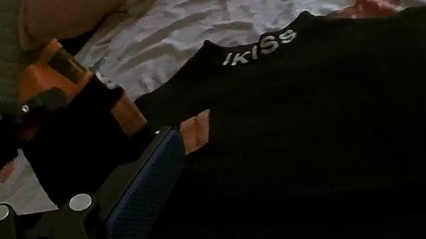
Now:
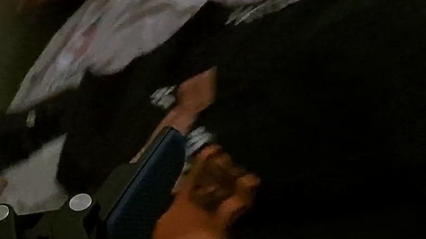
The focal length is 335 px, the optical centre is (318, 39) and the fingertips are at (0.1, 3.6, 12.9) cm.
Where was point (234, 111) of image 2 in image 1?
[233, 141]
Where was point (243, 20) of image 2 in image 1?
[238, 62]
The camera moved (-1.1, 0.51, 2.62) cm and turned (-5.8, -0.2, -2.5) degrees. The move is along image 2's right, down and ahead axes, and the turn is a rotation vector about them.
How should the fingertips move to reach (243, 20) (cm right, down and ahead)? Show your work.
Match in image 1: (238, 62)
Lens distortion: small
Corrected for the turn = (238, 62) rotated by (5.8, 0.2, 2.5) degrees = (239, 25)
Parallax in y = 25 - 20 = 5 px, too small to triangulate
Depth by eye: about 34.2 cm
Right of the camera: about -7.8 cm
Down from the camera: about -2.0 cm
From the fingertips = (right, down, depth) - fingertips = (-7.8, -2.0, 34.2) - (0.1, 3.6, 12.9) = (-7.9, -5.6, 21.3) cm
Between the fingers? no
